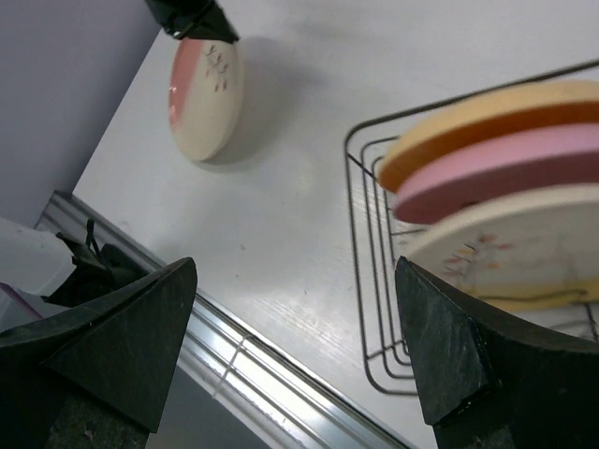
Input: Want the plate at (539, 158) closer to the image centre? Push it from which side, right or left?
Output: Right
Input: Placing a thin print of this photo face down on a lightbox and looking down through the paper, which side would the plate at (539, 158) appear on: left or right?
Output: Left
